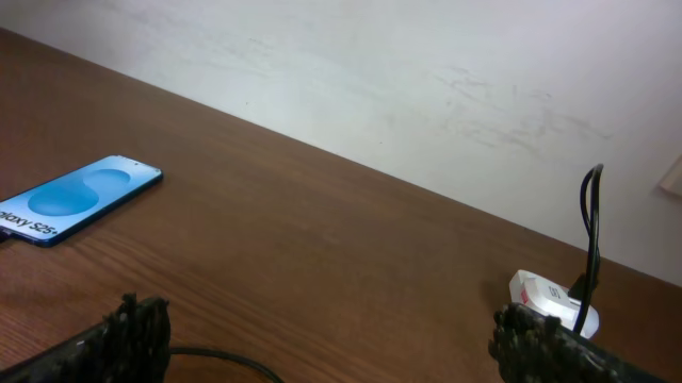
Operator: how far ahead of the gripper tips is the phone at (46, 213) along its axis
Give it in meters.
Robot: Approximately 0.21 m
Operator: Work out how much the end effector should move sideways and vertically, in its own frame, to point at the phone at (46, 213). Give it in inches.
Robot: 11 in left, then 3 in down
